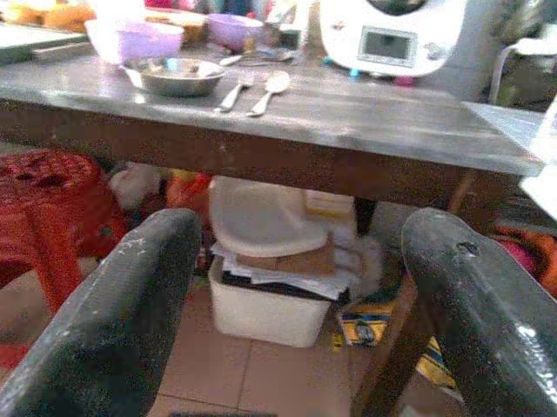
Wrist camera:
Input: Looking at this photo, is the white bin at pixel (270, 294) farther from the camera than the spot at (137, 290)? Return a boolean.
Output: true
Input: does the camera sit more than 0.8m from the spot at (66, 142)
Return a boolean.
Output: false
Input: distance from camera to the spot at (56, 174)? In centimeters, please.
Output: It's about 76.8cm away.
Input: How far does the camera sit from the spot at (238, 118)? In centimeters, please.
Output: Close to 43.1cm.
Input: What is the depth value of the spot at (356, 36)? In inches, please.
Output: Close to 29.8in.
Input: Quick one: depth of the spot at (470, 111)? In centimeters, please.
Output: The depth is 61.2cm.
